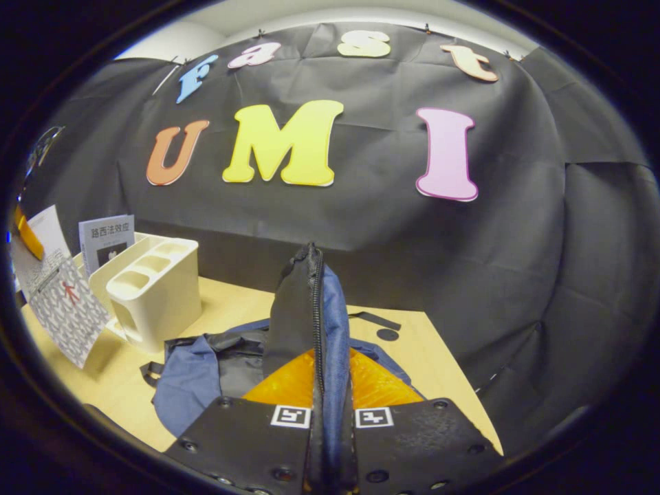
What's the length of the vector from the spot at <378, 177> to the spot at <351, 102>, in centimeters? 28
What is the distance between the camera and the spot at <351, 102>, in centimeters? 52
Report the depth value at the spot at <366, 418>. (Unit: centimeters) 6
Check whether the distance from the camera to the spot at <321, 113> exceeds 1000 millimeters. nope
